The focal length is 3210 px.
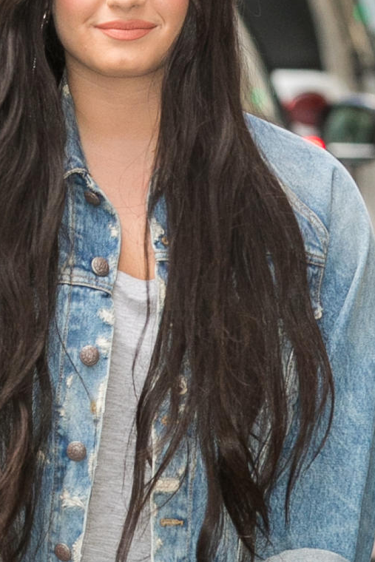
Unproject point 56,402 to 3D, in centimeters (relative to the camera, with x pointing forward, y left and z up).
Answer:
(401, 16, -15)

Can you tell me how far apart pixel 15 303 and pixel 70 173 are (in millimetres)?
247

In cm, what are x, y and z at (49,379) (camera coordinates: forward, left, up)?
(400, 17, -12)

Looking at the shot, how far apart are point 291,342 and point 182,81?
1.30 feet

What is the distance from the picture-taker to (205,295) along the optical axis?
4028 millimetres

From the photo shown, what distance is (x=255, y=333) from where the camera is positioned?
403cm

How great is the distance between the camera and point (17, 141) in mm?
4138

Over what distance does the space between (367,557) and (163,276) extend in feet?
1.51

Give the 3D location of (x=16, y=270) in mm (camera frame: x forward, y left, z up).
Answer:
(3995, 213, 13)

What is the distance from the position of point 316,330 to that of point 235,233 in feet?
0.54

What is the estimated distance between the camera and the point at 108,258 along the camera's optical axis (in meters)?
4.09

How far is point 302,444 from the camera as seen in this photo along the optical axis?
160 inches

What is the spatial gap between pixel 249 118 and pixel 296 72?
866 centimetres

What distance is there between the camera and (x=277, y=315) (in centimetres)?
406

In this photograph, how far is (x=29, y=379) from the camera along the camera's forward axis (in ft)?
13.0

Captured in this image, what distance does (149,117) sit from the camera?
424cm

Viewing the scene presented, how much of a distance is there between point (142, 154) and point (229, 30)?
0.20 m

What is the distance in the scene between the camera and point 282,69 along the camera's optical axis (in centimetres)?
1302
